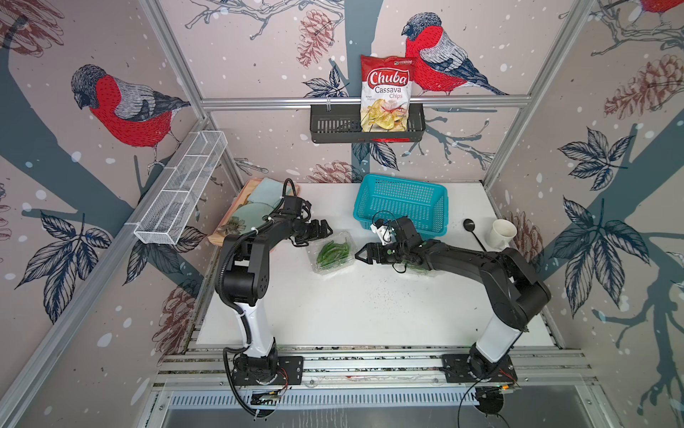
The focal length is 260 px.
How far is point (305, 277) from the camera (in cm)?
92.2
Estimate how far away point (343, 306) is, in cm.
87.1
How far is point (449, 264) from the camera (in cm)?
61.0
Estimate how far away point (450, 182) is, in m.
1.274
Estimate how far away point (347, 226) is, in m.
1.072
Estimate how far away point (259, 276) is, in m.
0.524
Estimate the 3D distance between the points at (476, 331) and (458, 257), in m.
0.386
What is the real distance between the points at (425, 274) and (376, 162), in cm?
53.8
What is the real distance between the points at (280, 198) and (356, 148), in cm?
45.5
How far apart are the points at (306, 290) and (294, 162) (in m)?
0.569
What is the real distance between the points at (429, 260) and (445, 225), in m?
0.336
